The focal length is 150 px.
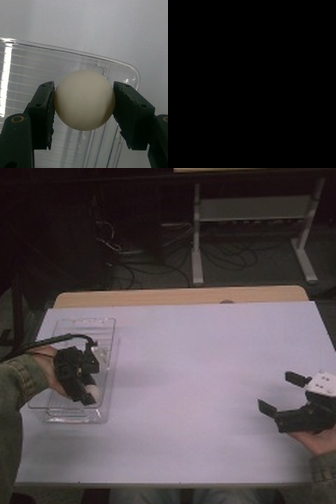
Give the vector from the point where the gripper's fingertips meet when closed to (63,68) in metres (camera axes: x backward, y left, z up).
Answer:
(-0.064, 0.023, 0.026)

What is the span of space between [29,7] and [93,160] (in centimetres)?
21.0

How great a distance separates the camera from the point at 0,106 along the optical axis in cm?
17.9

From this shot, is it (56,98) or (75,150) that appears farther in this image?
(75,150)

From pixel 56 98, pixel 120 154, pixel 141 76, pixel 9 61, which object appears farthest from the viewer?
pixel 120 154

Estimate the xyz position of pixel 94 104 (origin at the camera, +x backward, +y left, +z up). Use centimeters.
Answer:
(-7.9, -0.5, -1.1)

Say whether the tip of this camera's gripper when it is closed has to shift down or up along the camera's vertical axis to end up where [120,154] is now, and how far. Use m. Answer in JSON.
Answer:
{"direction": "down", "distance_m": 0.090}

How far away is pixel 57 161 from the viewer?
203mm

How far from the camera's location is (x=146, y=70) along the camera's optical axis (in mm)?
191

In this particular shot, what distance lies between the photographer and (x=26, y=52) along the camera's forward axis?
0.170 meters

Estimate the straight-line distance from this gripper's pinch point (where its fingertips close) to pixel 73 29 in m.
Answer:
0.091

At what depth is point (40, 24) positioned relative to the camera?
16.7cm

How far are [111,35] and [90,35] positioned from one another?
2.5 centimetres

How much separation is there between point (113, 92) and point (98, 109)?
16 mm

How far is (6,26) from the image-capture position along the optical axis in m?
0.163

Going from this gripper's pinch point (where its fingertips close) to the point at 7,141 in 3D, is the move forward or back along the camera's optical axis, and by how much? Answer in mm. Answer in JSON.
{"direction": "back", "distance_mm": 65}

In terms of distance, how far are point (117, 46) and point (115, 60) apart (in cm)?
1.6

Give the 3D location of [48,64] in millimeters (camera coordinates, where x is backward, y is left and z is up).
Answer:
(-175, 42, 22)

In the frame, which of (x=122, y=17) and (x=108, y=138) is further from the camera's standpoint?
(x=108, y=138)

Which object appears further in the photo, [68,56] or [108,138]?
[108,138]

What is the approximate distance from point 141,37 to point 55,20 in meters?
0.100

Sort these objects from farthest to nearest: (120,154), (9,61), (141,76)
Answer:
1. (120,154)
2. (141,76)
3. (9,61)

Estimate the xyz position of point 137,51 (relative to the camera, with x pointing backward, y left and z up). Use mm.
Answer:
(-186, -63, 38)

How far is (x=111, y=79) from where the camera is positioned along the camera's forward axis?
189mm

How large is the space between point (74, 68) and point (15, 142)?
136mm

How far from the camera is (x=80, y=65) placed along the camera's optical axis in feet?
0.591

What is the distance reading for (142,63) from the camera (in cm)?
18.9
